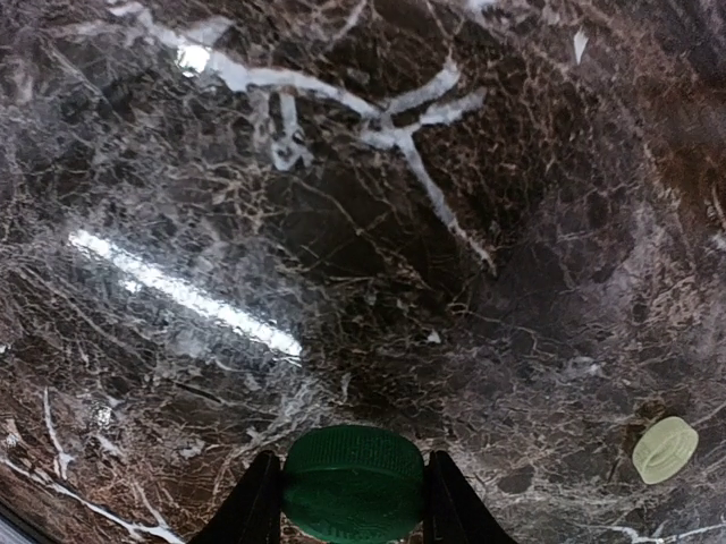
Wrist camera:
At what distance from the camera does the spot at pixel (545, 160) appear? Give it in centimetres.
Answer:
9.4 centimetres
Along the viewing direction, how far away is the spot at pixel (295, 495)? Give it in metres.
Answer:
0.084 metres
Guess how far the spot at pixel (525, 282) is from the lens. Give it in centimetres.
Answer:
10.6 centimetres
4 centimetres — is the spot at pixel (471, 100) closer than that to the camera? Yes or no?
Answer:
No
